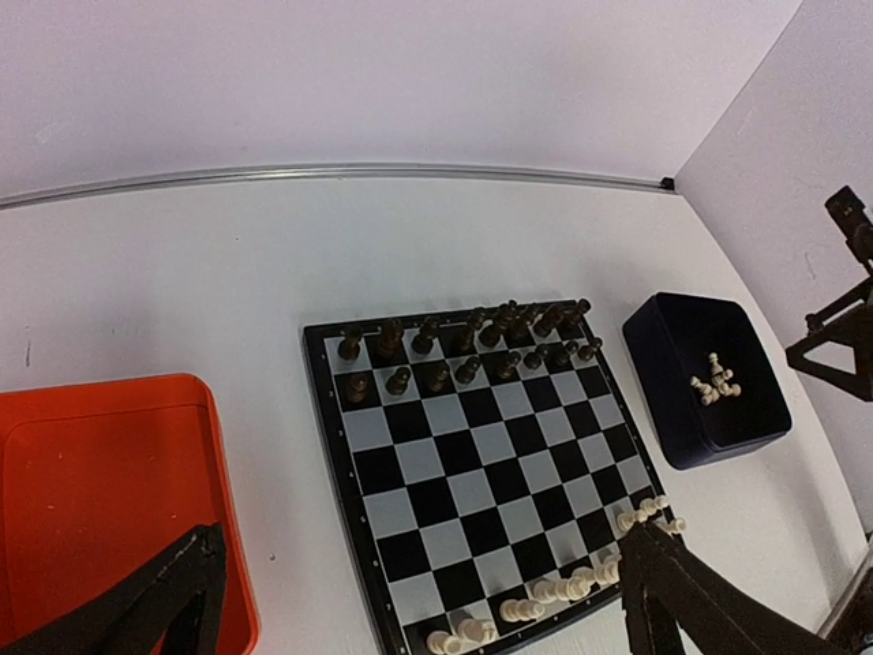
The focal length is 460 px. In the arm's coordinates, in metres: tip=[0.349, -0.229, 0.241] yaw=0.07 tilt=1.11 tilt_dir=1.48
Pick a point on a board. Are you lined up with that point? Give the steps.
Board: at (486, 487)
Going straight down, the gripper lands at: (317, 596)
Gap right in the image ≈ 0.116 m
Gap up in the image ≈ 0.086 m
Image right, in the arm's axes = (cos(yaw), sin(yaw)) = (cos(0.07), sin(0.07)) = (0.998, 0.070)
Image up, in the arm's axes = (-sin(yaw), cos(yaw)) = (-0.070, 0.998)
Move = gap right × image right + gap up × image up = 0.116 × (0.998, 0.070) + 0.086 × (-0.070, 0.998) = (0.110, 0.094) m
Goal = tip + move = (0.349, -0.229) + (0.110, 0.094) = (0.459, -0.135) m
Distance to move = √(0.110² + 0.094²) = 0.145 m
Lined up (within 0.02 m)? 0.145 ≥ 0.02, so no
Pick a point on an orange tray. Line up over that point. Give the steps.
Orange tray: at (113, 470)
Going straight down, the gripper lands at: (317, 596)
Gap right in the image ≈ -0.157 m
Gap up in the image ≈ 0.063 m
Image right, in the arm's axes = (cos(yaw), sin(yaw)) = (cos(0.07), sin(0.07)) = (0.998, 0.070)
Image up, in the arm's axes = (-sin(yaw), cos(yaw)) = (-0.070, 0.998)
Move = gap right × image right + gap up × image up = -0.157 × (0.998, 0.070) + 0.063 × (-0.070, 0.998) = (-0.161, 0.052) m
Goal = tip + move = (0.349, -0.229) + (-0.161, 0.052) = (0.188, -0.177) m
Distance to move = √((-0.161)² + 0.052²) = 0.169 m
Lined up before the move (within 0.02 m)? 0.169 ≥ 0.02, so no
